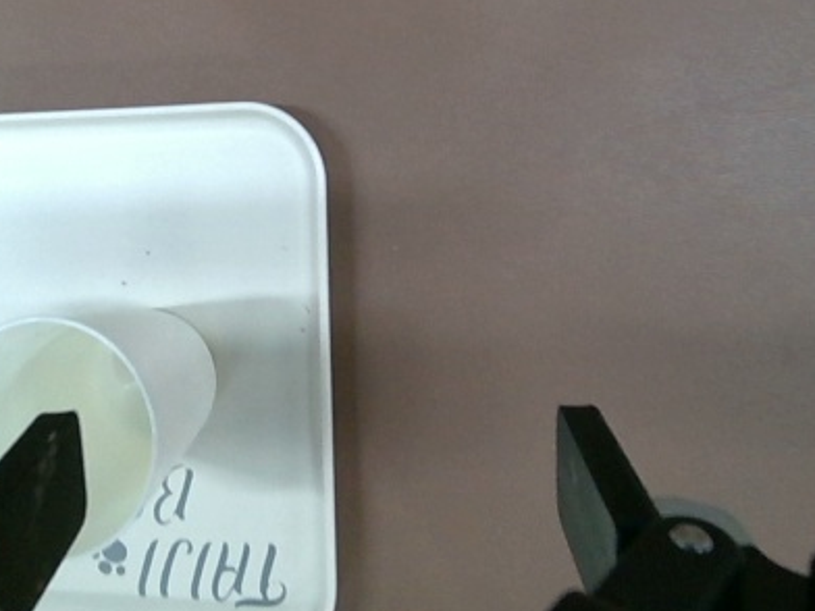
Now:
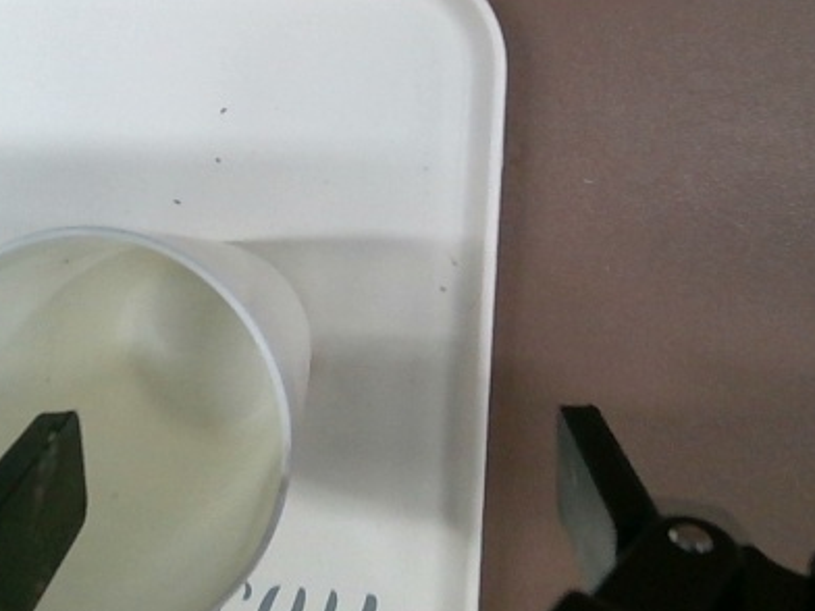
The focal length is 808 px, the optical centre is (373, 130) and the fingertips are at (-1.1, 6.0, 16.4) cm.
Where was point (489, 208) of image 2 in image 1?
[321, 274]
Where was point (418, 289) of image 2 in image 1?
[287, 330]
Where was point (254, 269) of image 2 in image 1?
[174, 326]
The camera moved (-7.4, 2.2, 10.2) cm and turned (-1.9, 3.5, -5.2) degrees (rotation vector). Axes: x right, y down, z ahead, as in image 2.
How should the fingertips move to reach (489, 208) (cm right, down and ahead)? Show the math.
Same point in image 1: (321, 274)
Lens distortion: small
With the camera's turn undone = (321, 274) rotated by (1.9, -3.5, 5.2) degrees = (260, 240)
Disparity in x = 260 - 489 = -229 px
Pixels from centre = 260 - 373 = -113 px
Depth = (focal length · move right - pixels from centre · move ahead) / disparity = (808 · (-7.4) - (-113) · 10.2) / (-229) = (-5979.2 - (-1152.6)) / (-229) = -4826.6 / (-229) = 21.1 cm
Right of the camera = (x - centre x) · depth / focal length = (489 - 373) · 21.1 / 808 = 3.0 cm
Down from the camera = (y - centre y) · depth / focal length = (208 - 130) · 21.1 / 808 = 2.0 cm
Offset = (right, down, depth) - fingertips = (3.0, 2.0, 21.1) - (-1.1, 6.0, 16.4) = (4.1, -4.0, 4.7) cm
Is that point where the fingertips would close? no
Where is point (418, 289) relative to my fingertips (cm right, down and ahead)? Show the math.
Same point in image 1: (287, 330)
Lens distortion: small
With the camera's turn undone = (287, 330) rotated by (1.9, -3.5, 5.2) degrees = (221, 293)
Disparity in x = 221 - 418 = -197 px
Pixels from centre = 221 - 373 = -152 px
Depth = (focal length · move right - pixels from centre · move ahead) / disparity = (808 · (-7.4) - (-152) · 10.2) / (-197) = (-5979.2 - (-1550.4)) / (-197) = -4428.8 / (-197) = 22.5 cm
Right of the camera = (x - centre x) · depth / focal length = (418 - 373) · 22.5 / 808 = 1.3 cm
Down from the camera = (y - centre y) · depth / focal length = (289 - 130) · 22.5 / 808 = 4.4 cm
Offset = (right, down, depth) - fingertips = (1.3, 4.4, 22.5) - (-1.1, 6.0, 16.4) = (2.4, -1.6, 6.1) cm
Is that point where the fingertips would close? no
